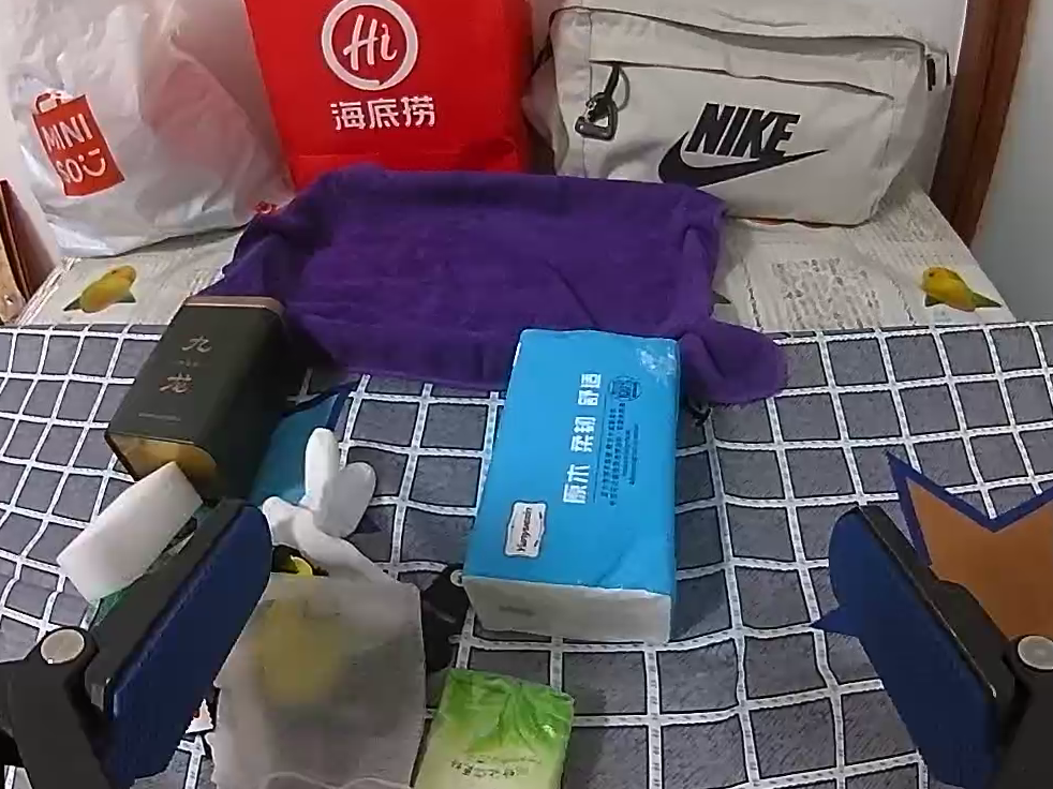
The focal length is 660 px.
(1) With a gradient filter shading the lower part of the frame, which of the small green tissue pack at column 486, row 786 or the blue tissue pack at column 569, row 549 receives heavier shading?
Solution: the small green tissue pack
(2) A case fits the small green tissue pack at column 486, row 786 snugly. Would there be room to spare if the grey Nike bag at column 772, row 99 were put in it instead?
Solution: no
